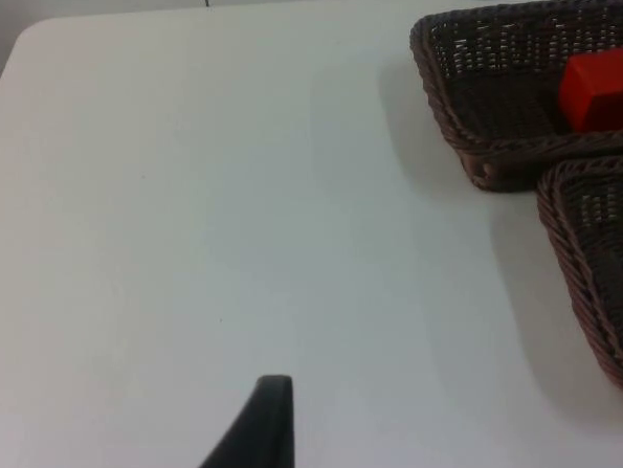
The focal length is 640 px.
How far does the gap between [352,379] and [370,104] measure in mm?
294

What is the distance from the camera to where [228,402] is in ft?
1.397

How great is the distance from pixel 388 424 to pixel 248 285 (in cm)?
14.9

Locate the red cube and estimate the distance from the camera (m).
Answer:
(598,87), 0.513 m

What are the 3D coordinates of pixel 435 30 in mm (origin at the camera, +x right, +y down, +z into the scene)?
(111, -183, 584)

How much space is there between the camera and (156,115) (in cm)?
62.4

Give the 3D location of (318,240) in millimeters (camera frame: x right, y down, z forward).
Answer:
(6, 5, 513)

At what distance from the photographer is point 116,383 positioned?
439 mm

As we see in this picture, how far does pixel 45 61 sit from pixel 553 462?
2.024 feet

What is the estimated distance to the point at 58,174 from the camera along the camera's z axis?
576 mm

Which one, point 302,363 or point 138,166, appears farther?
point 138,166

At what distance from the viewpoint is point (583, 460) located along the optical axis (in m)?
0.391

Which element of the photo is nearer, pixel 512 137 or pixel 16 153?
pixel 512 137

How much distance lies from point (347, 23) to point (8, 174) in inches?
15.04

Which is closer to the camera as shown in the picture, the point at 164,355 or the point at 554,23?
the point at 164,355

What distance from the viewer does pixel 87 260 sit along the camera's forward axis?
1.675 feet

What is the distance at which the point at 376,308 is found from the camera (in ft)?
1.537

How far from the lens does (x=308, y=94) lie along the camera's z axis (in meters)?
0.635
